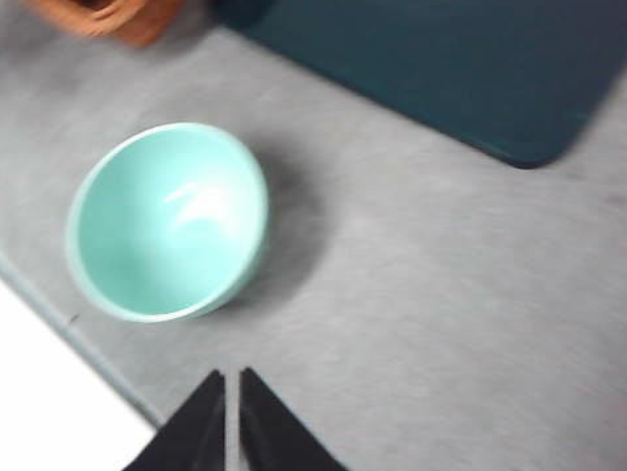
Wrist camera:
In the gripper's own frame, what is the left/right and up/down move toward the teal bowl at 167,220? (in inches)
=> Left by 1.6 inches / down by 2.1 inches.
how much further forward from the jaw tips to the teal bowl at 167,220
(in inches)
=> 10.6 inches.
